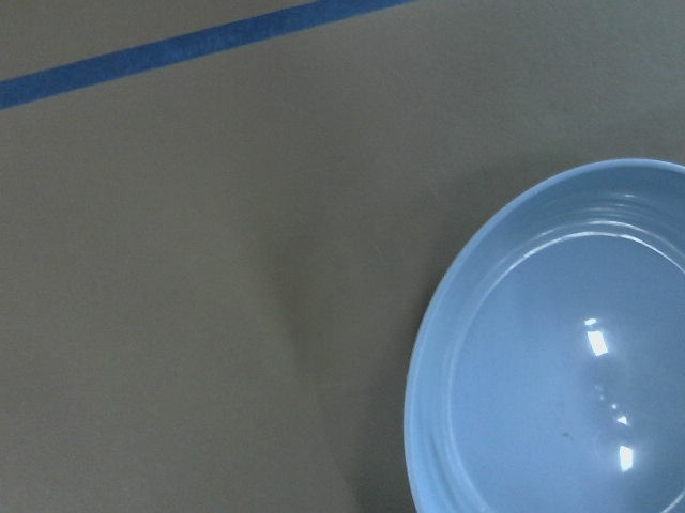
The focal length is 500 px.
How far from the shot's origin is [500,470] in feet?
0.65

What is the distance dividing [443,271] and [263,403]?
9.1cm

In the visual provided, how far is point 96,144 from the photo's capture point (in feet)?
0.60

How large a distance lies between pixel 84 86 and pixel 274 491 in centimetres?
17.1

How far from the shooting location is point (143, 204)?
7.39 inches

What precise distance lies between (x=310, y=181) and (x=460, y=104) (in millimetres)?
72

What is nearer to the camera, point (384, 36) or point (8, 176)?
point (8, 176)

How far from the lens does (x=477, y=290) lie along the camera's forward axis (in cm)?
19.6

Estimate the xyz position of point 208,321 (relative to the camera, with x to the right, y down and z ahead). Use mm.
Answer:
(-52, 24, 192)

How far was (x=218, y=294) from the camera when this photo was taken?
0.19 m

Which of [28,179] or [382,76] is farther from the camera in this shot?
[382,76]

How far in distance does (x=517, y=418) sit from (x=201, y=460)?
12.6cm

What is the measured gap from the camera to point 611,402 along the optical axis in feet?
0.68

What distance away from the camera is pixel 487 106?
0.21 m

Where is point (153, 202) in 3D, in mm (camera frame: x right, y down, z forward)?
(-72, -22, 188)

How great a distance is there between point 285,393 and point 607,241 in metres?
0.15

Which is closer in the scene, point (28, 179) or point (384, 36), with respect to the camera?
point (28, 179)

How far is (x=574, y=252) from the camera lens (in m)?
0.20

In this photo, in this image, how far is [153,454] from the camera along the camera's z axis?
0.621 feet

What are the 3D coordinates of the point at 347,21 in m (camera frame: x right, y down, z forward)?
(0.002, -0.096, 0.201)

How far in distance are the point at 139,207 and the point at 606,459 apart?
0.701 ft
